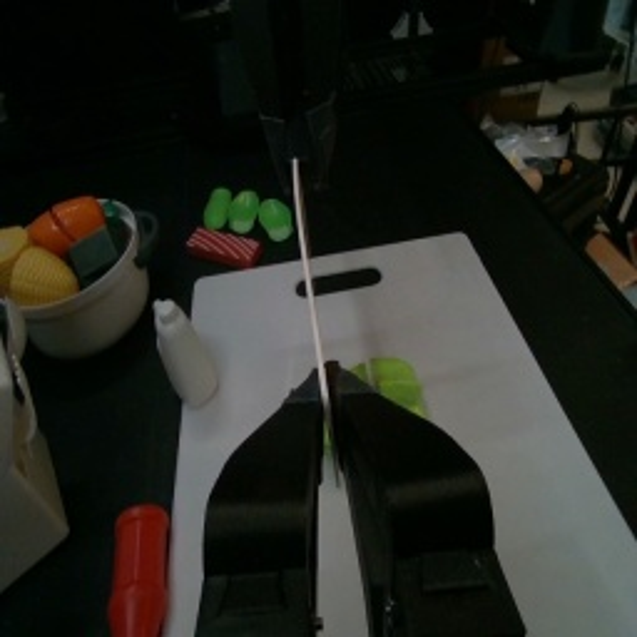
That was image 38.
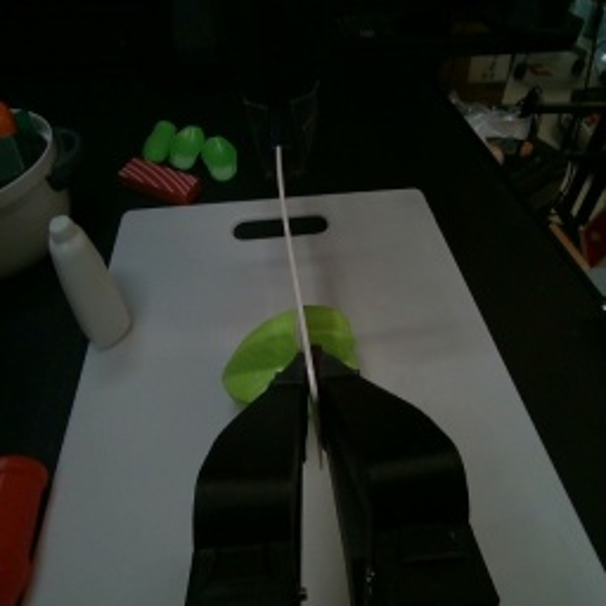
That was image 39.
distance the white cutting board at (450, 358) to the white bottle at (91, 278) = 0.215 metres
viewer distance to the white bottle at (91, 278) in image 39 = 0.208 metres
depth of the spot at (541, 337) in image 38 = 0.296 metres
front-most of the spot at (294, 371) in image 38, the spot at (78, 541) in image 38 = the spot at (78, 541) in image 38
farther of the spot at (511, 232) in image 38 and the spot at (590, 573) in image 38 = the spot at (511, 232) in image 38
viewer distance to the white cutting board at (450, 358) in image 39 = 0.229 metres
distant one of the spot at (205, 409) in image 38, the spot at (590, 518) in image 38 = the spot at (205, 409) in image 38
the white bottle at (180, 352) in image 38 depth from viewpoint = 0.250 metres
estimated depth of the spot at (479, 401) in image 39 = 0.214 metres
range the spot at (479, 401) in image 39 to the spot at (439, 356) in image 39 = 0.030 metres
